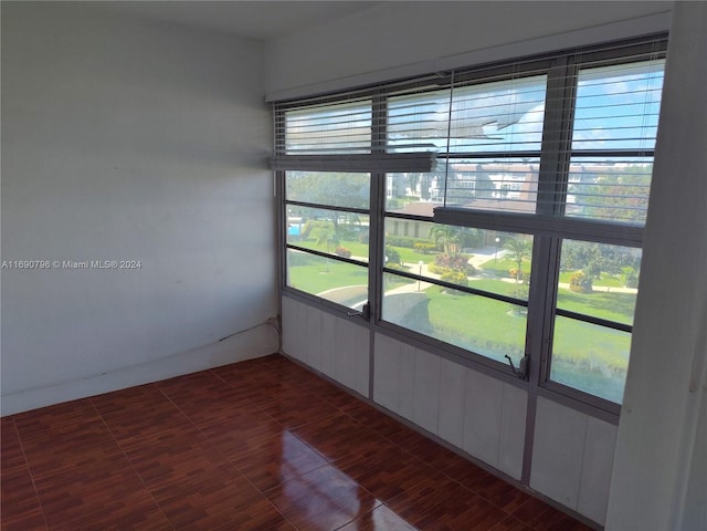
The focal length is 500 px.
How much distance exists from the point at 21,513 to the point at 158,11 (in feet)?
10.1

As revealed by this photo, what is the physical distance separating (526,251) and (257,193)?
247cm

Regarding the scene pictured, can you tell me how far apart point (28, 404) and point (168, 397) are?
915mm

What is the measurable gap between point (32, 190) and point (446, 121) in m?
2.69

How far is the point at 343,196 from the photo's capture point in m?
3.79

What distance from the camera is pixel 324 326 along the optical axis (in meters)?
4.06

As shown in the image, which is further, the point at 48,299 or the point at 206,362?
the point at 206,362

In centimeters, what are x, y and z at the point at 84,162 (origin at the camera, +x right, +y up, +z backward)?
(-185, 71, -346)

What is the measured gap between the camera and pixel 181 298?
4.03 meters

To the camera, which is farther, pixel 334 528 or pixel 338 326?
pixel 338 326

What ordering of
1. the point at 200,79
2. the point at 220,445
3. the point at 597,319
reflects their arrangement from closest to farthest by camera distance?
the point at 597,319 < the point at 220,445 < the point at 200,79

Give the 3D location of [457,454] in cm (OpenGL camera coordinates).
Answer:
(63, -114, -304)

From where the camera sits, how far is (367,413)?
3.56 m

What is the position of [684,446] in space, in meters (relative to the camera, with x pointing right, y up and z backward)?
(0.26, -0.14, -0.40)

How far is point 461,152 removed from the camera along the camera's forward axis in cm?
277

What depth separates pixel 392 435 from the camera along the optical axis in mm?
3260

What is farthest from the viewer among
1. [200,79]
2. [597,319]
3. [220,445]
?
[200,79]

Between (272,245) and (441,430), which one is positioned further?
(272,245)

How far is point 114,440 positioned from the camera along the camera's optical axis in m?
3.14

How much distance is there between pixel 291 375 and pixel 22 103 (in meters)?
2.70

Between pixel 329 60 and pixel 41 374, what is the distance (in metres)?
2.99

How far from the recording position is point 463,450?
3014mm

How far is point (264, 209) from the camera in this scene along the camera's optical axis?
438 cm
